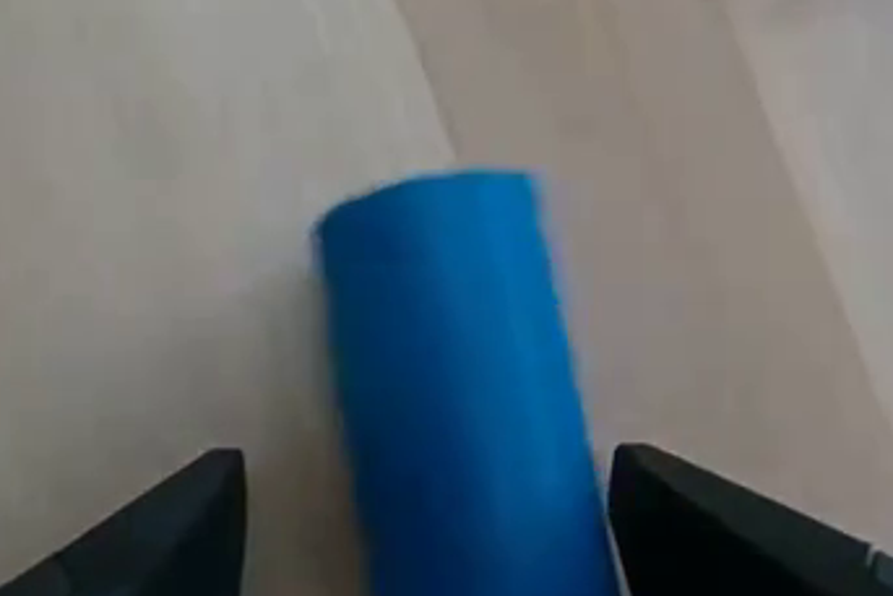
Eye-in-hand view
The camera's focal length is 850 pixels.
Q1. how much do i slide the jaws over and up or down so they're lined up on the blue cylinder @ (464, 441)
Report lengths in m.
A1. 0.003m right and 0.014m up.

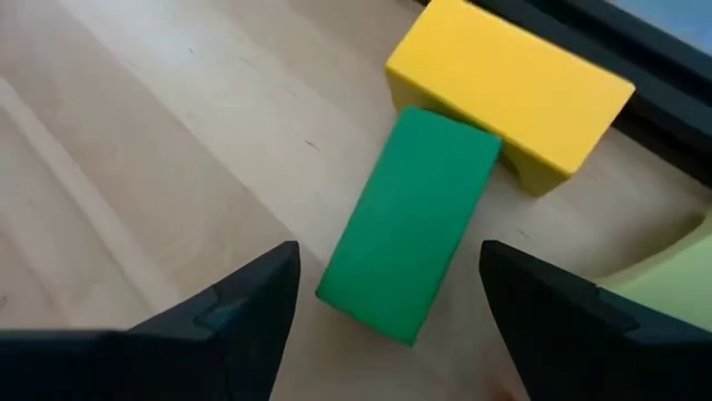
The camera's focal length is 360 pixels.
Q2. how much do i slide the jaws over and up or down so they're lined up on the yellow block @ (512, 90)
[A] 0.032m left and 0.049m down
[B] 0.032m right and 0.049m up
[C] 0.032m left and 0.049m up
[D] 0.032m right and 0.049m down
A2. [B]

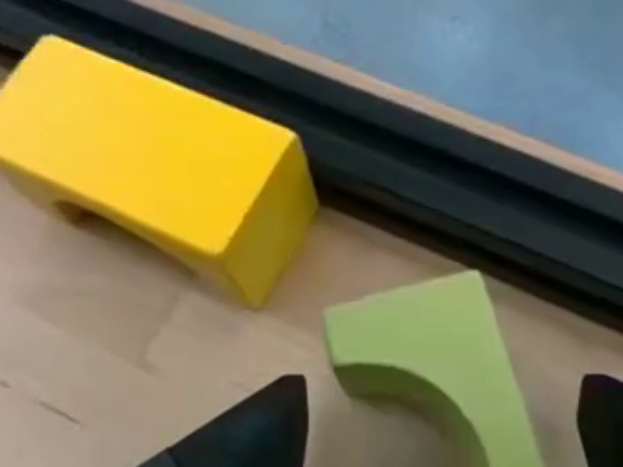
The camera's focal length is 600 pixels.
Q3. how much do i slide the jaws over and up or down so they're lined up on the green arch block @ (421, 345)
Report lengths in m.
A3. 0.005m left and 0.013m up.

